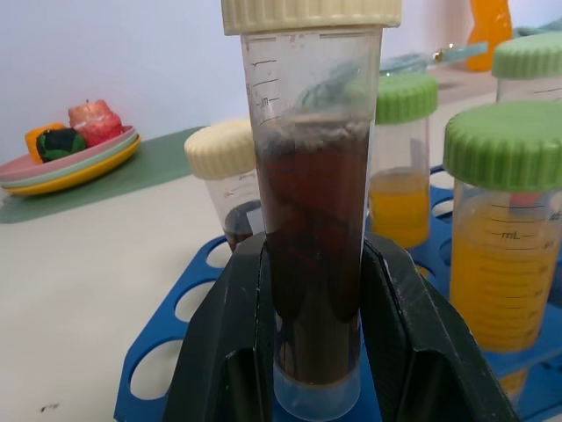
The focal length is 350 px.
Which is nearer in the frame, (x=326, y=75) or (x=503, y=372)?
(x=326, y=75)

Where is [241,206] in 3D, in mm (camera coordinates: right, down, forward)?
(-16, -3, 137)

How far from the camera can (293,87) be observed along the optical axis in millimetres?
64

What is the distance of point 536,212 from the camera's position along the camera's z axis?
87 mm

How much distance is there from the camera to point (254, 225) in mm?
143

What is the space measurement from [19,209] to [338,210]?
0.535 meters

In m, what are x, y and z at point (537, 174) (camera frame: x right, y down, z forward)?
(0.059, -0.009, 0.079)

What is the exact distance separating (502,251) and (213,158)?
9.6cm

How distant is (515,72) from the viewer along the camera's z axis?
14.9 centimetres

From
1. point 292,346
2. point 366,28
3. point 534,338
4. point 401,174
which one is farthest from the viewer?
point 401,174

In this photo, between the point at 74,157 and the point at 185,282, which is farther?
the point at 74,157

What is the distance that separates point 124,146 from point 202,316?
0.487 metres

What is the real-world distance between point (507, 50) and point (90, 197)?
17.93 inches

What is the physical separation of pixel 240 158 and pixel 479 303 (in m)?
0.094

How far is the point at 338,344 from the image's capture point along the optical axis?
88 mm

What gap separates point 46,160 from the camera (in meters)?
0.463

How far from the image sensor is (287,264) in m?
0.079

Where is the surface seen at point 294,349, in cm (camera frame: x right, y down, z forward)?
(0.3, 3.6, 9.1)

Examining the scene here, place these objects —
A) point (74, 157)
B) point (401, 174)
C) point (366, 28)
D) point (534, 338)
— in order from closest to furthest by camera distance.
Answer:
point (366, 28), point (534, 338), point (401, 174), point (74, 157)

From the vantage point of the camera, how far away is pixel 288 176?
0.230 feet

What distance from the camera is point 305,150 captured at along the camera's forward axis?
0.221 ft

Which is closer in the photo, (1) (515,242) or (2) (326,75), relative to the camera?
(2) (326,75)

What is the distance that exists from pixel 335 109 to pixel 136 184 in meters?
0.427
